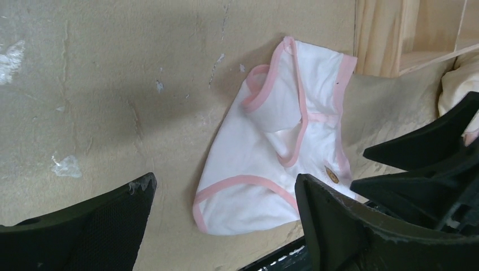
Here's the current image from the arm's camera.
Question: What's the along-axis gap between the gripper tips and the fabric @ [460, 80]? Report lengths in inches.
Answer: Roughly 8.8 inches

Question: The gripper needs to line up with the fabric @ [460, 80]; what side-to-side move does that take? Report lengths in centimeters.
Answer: Right 33.3 centimeters

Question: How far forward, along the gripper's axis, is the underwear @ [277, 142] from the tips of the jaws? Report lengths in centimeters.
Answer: Roughly 5.8 centimeters

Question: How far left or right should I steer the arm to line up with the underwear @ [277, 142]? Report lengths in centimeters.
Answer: Right 3.7 centimeters

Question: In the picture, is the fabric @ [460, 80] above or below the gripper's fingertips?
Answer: Above

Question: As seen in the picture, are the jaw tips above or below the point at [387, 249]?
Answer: Above

